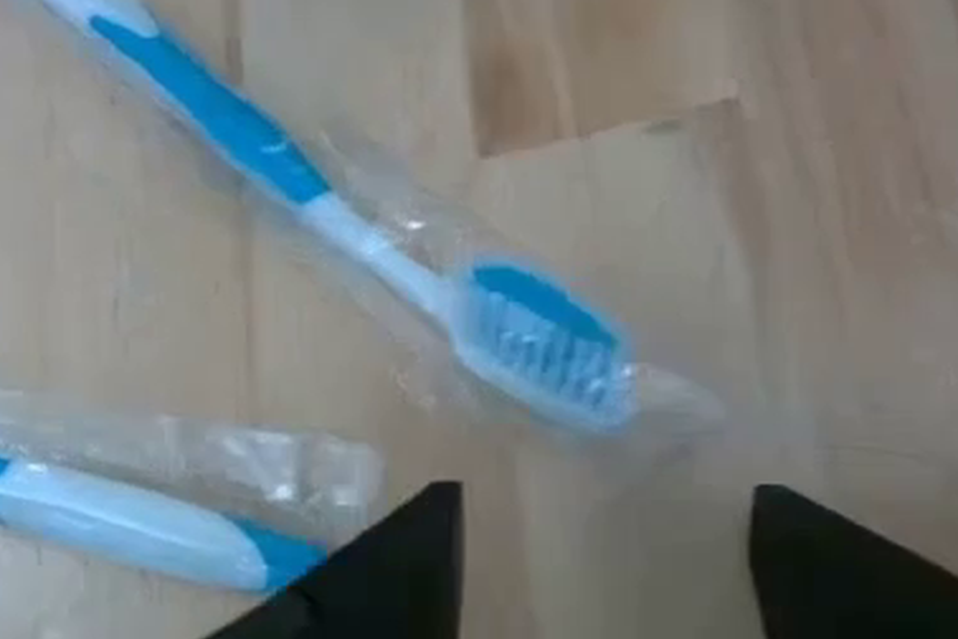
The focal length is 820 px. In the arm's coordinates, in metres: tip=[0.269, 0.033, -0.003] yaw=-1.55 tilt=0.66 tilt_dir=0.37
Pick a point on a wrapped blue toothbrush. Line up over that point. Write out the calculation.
Wrapped blue toothbrush: at (320, 181)
Where the gripper would land: (620, 520)
Offset right in the image: about -0.051 m
Offset up in the image: about 0.059 m
Image right, in the arm's axes = (cos(yaw), sin(yaw)) = (cos(-1.55), sin(-1.55)) = (0.021, -1.000)
Image up, in the arm's axes = (-sin(yaw), cos(yaw)) = (1.000, 0.021)
Move = offset right * image right + offset up * image up = -0.051 * (0.021, -1.000) + 0.059 * (1.000, 0.021) = (0.058, 0.052) m
Goal = tip + move = (0.269, 0.033) + (0.058, 0.052) = (0.327, 0.085) m
Distance to move = sqrt(0.058^2 + 0.052^2) = 0.078 m
Lined up to begin with (within 0.02 m)? 0.078 >= 0.02, so no
